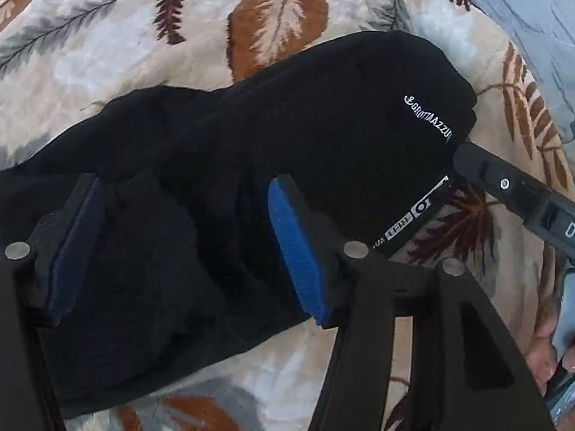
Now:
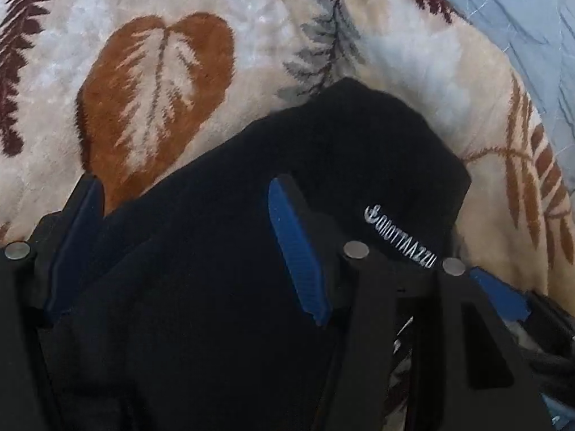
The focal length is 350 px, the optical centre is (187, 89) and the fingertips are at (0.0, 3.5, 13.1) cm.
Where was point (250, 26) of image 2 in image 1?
[339, 3]
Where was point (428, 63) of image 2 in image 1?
[451, 30]
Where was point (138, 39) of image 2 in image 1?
out of view
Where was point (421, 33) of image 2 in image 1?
[449, 15]
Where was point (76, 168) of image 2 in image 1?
[223, 55]
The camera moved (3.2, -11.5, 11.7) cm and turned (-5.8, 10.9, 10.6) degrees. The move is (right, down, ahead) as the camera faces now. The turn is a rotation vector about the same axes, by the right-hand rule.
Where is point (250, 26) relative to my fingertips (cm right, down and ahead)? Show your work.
In image 1: (339, 3)
Lens distortion: too large to triangulate
Depth: about 26.3 cm
Right of the camera = (x - centre x) * depth / focal length = (250 - 187) * 26.3 / 350 = 4.7 cm
Down from the camera = (y - centre y) * depth / focal length = (26 - 89) * 26.3 / 350 = -4.7 cm
From the fingertips = (right, down, depth) - fingertips = (4.7, -4.7, 26.3) - (0.0, 3.5, 13.1) = (4.7, -8.2, 13.2) cm
Would the fingertips close on that exact spot? no
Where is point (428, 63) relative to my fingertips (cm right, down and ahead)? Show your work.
In image 1: (451, 30)
Lens distortion: too large to triangulate
Depth: about 19.3 cm
Right of the camera: about 16.2 cm
Down from the camera: about -1.7 cm
From the fingertips = (right, down, depth) - fingertips = (16.2, -1.7, 19.3) - (0.0, 3.5, 13.1) = (16.2, -5.2, 6.2) cm
Would the fingertips close on that exact spot? no
